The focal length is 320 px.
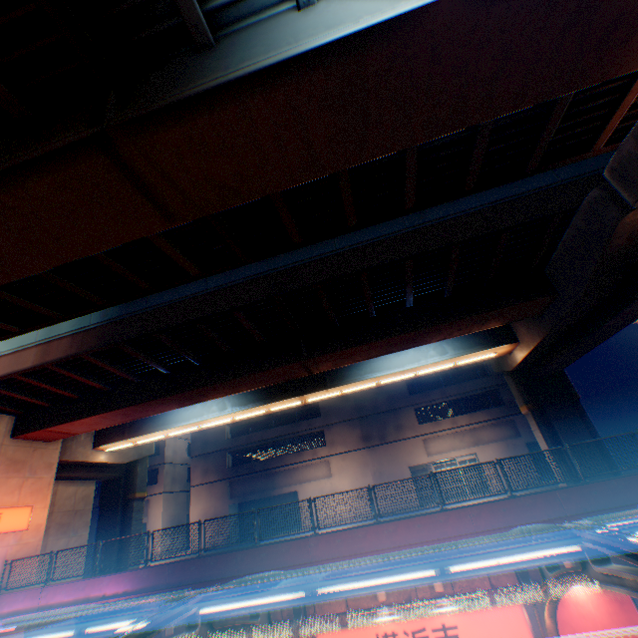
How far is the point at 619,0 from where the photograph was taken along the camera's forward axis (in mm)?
4676

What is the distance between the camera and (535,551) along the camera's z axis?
5230 millimetres

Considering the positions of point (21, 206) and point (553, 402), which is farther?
point (553, 402)

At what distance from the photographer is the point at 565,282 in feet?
41.5

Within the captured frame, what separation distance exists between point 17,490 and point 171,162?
20326mm

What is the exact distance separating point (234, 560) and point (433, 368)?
1401 cm

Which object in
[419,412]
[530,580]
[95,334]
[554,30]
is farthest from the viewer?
[419,412]

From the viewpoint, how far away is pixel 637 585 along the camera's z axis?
4.16 meters

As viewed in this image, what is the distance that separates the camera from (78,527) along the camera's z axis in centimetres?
2162

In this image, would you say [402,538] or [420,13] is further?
[402,538]

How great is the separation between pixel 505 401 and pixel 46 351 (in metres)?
35.3

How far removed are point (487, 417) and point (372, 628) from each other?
25.1 metres

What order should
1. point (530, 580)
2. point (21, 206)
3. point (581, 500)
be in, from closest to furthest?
point (21, 206) < point (530, 580) < point (581, 500)

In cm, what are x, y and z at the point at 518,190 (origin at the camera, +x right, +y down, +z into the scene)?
(737, -472, 1176)

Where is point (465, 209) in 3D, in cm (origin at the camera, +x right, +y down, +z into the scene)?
(548, -409, 1196)

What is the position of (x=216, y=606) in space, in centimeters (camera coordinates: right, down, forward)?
(-190, 535, 594)

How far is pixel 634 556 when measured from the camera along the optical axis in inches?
158

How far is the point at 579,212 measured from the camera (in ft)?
35.9

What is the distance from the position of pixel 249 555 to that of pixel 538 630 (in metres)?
9.79

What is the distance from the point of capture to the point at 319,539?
1212 cm

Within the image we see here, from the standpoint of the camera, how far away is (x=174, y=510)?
35.7 metres

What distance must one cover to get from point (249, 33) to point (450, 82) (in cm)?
336

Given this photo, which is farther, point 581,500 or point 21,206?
point 581,500
